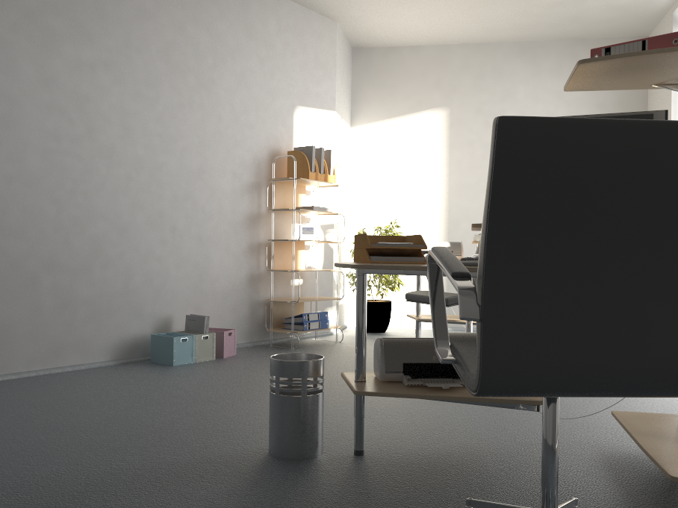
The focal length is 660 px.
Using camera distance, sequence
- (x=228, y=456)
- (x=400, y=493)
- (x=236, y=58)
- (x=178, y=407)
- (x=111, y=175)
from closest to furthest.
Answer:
(x=400, y=493), (x=228, y=456), (x=178, y=407), (x=111, y=175), (x=236, y=58)

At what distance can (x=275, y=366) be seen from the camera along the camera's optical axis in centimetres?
247

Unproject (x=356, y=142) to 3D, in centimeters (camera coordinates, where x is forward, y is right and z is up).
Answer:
(711, 19, 120)

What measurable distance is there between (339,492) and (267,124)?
158 inches

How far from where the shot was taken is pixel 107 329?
4.45m

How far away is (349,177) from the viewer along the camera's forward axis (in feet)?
23.2

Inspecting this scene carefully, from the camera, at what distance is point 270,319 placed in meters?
5.49

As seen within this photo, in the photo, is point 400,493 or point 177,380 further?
point 177,380

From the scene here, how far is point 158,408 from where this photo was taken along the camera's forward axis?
10.6 feet

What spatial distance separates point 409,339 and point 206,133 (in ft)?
10.2

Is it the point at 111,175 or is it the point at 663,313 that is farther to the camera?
the point at 111,175

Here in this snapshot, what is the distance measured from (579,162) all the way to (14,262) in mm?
3577

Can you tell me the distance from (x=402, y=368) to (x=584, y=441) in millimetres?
891

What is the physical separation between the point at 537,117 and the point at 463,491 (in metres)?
1.33

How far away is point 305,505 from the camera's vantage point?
2.01m

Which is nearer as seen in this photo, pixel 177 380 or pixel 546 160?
pixel 546 160

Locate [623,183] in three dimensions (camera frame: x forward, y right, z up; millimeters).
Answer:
(1347, 582, 145)

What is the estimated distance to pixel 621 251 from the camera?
139cm

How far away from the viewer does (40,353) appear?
161 inches

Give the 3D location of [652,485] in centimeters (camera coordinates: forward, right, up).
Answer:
(221, 106, -78)

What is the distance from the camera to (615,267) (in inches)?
54.9

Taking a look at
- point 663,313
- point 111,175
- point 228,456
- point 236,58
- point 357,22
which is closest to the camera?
point 663,313

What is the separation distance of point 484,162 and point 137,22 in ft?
12.2
